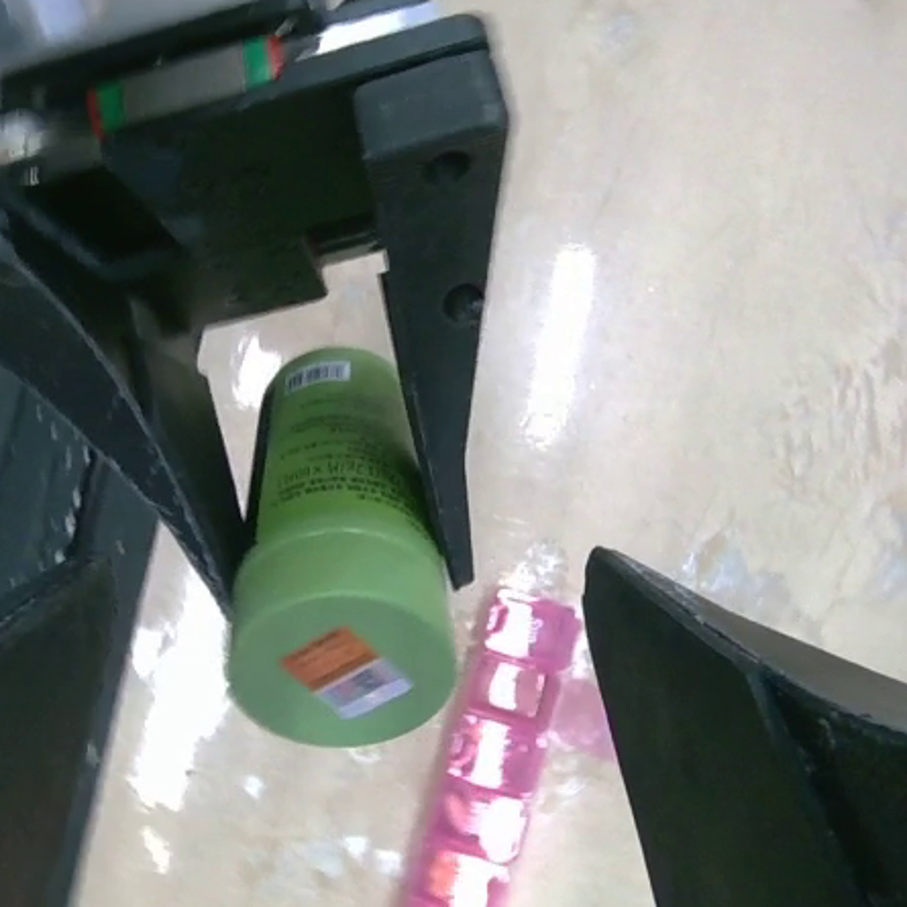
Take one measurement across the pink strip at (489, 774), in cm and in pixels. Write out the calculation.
Actual size ≈ 4.6 cm
Edges: (439, 761), (537, 788)
Size in pixels = √((537 - 439)² + (788 - 761)²) = 102 px
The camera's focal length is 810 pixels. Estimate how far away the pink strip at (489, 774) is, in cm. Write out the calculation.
Distance = focal length · actual size / size in pixels = 810 · 4.6 / 102 = 36.5 cm
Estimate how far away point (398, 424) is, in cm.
21.3
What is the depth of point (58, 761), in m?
0.119
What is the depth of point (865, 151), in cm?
39.7
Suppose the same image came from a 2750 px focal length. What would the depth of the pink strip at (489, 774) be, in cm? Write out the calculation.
Distance = focal length · actual size / size in pixels = 2750 · 4.6 / 102 = 124.0 cm
